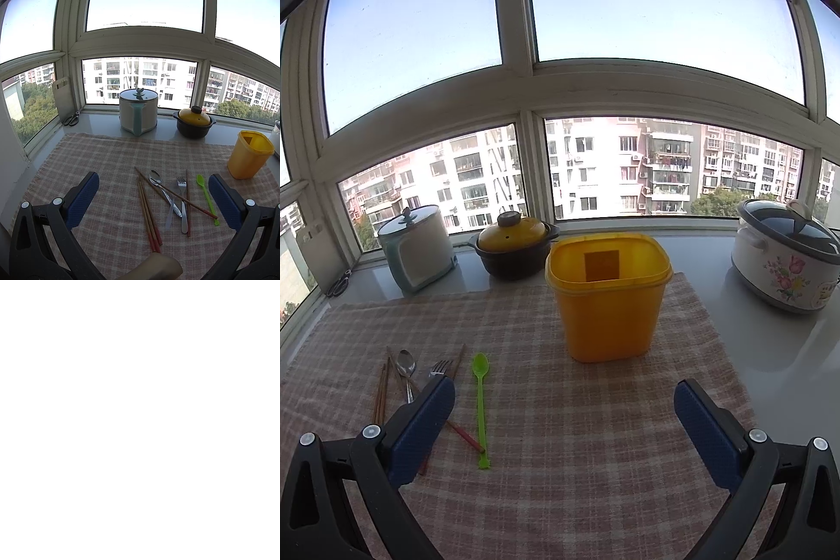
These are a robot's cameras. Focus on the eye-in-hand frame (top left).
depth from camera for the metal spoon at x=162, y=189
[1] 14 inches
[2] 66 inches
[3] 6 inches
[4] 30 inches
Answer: [1] 14 inches
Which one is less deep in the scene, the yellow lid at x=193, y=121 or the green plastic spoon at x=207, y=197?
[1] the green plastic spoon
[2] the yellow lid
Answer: [1] the green plastic spoon
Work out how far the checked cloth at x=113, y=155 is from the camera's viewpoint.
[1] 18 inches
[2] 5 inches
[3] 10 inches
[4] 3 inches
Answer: [1] 18 inches
